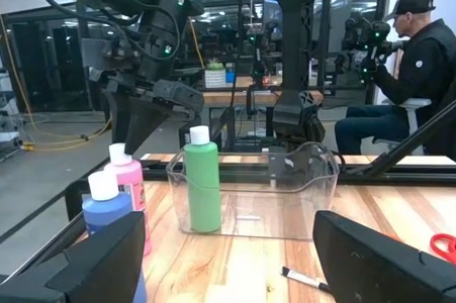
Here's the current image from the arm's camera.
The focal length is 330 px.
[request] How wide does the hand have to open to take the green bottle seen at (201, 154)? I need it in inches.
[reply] I'd put it at 1.8 inches.
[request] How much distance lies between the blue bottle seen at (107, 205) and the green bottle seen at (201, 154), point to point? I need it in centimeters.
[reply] Just about 17.7 centimeters.
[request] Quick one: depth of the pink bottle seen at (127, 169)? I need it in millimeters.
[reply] Maybe 422 millimeters.
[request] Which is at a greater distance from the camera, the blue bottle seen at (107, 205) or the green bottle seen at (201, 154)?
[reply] My answer is the green bottle.
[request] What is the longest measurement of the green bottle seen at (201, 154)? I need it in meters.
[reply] Around 0.166 meters long.
